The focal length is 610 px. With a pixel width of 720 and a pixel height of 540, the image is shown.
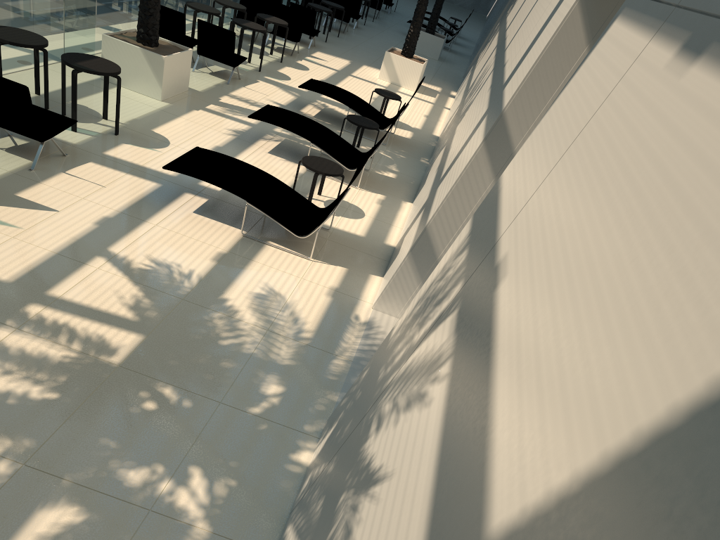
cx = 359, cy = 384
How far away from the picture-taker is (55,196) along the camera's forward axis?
20.8ft

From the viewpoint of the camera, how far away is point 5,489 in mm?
3584

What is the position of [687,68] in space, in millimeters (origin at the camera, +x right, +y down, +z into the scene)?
(918, -885, 1720)

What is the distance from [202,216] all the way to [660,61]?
5736mm

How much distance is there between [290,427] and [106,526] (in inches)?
60.5

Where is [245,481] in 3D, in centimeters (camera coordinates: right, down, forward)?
(-78, 66, 414)

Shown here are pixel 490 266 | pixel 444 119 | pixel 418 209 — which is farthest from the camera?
pixel 444 119

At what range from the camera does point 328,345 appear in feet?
18.6

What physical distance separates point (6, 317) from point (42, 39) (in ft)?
16.4

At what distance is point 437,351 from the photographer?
2.65 m

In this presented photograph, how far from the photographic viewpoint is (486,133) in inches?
210

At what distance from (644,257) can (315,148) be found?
9.32 m

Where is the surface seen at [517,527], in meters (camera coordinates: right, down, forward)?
(0.31, 0.29, 1.22)

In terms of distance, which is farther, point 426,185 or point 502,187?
point 426,185

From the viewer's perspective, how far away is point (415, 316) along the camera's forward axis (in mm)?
3664

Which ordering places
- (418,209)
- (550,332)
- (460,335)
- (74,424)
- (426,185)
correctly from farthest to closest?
(426,185), (418,209), (74,424), (460,335), (550,332)

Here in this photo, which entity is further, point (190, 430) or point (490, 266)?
point (190, 430)

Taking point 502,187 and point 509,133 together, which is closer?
point 502,187

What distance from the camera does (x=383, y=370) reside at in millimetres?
3652

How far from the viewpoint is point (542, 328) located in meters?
1.68

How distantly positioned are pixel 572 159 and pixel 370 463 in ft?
4.78

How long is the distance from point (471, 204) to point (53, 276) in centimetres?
375

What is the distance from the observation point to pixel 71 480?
12.3 ft
